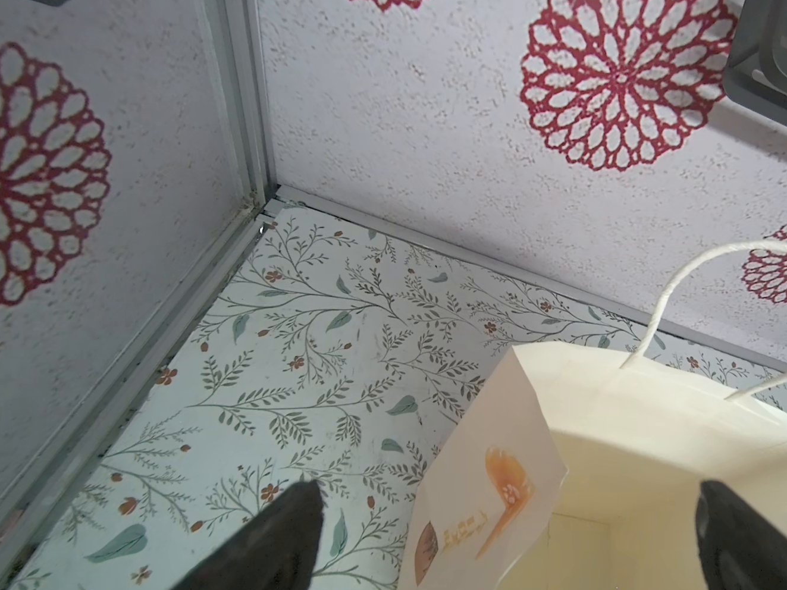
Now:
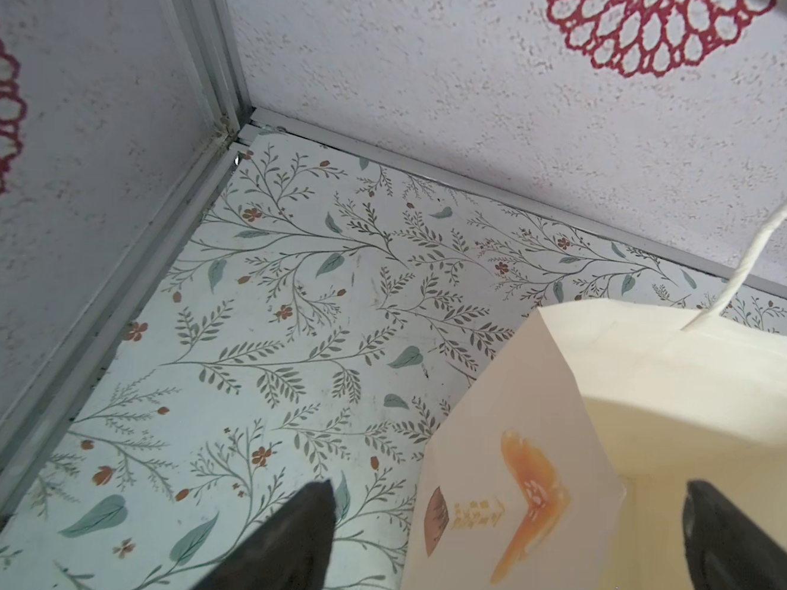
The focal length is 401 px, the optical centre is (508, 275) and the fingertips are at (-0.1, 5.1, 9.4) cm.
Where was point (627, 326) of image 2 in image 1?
[580, 364]
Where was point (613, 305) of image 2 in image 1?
[568, 348]
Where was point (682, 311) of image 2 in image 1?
[620, 353]
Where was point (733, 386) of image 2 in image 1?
[668, 418]
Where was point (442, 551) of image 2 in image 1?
[431, 576]
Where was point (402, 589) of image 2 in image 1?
out of view
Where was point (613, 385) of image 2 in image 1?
[575, 418]
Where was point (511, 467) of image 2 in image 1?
[493, 478]
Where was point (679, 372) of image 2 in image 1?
[625, 404]
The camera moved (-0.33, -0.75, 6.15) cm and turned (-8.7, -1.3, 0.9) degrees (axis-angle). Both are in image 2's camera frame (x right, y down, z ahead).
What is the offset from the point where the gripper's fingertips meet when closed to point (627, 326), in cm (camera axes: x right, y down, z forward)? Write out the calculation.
In image 1: (580, 364)
Lens distortion: small
Corrected for the turn = (580, 364) rotated by (8.7, 1.3, -0.9) degrees = (589, 301)
Shift in x = 589 − 627 = -38 px
Pixels from centre = 589 − 508 = 81 px
Depth = (focal length × move right − pixels from centre × move ahead) / shift = (401 × (-0.33) − 81 × 6.15) / (-38) = (-132.33 − 498.15) / (-38) = -630.48 / (-38) = 16.6 cm
Right of the camera = (x − centre x) × depth / focal length = (627 − 508) × 16.6 / 401 = 4.9 cm
Down from the camera = (y − centre y) × depth / focal length = (326 − 275) × 16.6 / 401 = 2.1 cm
Offset = (right, down, depth) − fingertips = (4.9, 2.1, 16.6) − (-0.1, 5.1, 9.4) = (5.0, -3.0, 7.2) cm
Would closing now pinch that exact spot? no
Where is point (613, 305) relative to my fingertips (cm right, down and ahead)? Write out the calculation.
In image 1: (568, 348)
Lens distortion: small
Corrected for the turn = (568, 348) rotated by (8.7, 1.3, -0.9) degrees = (577, 285)
Shift in x = 577 − 613 = -36 px
Pixels from centre = 577 − 508 = 69 px
Depth = (focal length × move right − pixels from centre × move ahead) / shift = (401 × (-0.33) − 69 × 6.15) / (-36) = (-132.33 − 424.35) / (-36) = -556.68 / (-36) = 15.5 cm
Right of the camera = (x − centre x) × depth / focal length = (613 − 508) × 15.5 / 401 = 4.1 cm
Down from the camera = (y − centre y) × depth / focal length = (305 − 275) × 15.5 / 401 = 1.2 cm
Offset = (right, down, depth) − fingertips = (4.1, 1.2, 15.5) − (-0.1, 5.1, 9.4) = (4.2, -3.9, 6.1) cm
Would closing now pinch that exact spot? no
